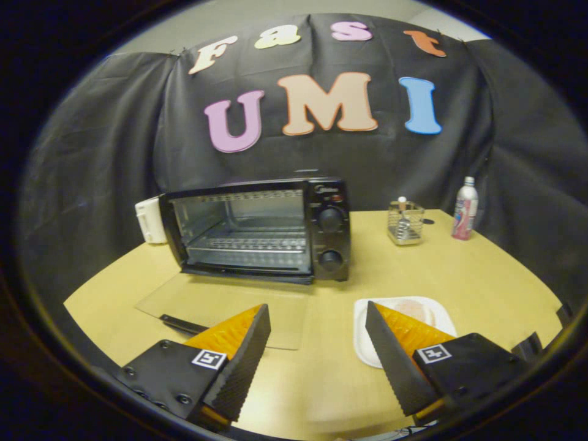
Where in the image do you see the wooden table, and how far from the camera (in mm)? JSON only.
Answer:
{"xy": [472, 276], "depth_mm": 270}

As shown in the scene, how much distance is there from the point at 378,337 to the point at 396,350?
33mm

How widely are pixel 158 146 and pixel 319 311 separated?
1.098m

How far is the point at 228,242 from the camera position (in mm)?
428

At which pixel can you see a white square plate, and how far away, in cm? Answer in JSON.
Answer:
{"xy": [441, 316], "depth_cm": 19.2}

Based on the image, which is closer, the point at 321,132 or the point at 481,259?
the point at 481,259

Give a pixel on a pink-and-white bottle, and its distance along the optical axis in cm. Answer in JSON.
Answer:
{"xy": [465, 208], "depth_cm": 38.6}

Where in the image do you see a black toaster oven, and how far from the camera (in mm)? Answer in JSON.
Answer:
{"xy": [264, 228], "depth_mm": 546}

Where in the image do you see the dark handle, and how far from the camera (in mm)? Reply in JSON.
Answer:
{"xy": [182, 322], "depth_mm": 214}

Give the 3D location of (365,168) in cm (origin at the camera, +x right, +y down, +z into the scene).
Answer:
(26.4, -22.8, 70.0)

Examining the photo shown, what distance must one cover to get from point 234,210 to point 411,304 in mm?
511

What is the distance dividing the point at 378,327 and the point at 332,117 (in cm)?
75.6

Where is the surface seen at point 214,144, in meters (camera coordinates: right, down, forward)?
(-0.361, -0.382, 0.781)

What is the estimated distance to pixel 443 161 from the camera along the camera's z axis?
23.69 inches

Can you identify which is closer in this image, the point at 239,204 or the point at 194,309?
the point at 194,309

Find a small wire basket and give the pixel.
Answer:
[405,223]

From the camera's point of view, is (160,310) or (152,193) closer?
(160,310)

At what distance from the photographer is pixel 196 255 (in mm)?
393

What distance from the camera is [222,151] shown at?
2.581ft

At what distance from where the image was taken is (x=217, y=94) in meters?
0.687

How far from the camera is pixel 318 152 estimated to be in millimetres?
713

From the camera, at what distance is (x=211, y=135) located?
0.767 m

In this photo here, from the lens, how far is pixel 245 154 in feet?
2.530
